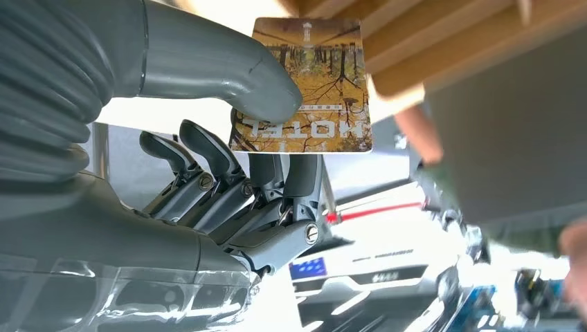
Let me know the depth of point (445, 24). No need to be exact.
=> 17 cm or so.
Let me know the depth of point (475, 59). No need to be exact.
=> 18 cm or so.
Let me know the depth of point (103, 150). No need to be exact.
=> 130 cm or so.
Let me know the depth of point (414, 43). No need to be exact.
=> 18 cm or so.
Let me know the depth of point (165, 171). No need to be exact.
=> 295 cm or so.
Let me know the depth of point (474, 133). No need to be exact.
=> 24 cm or so.
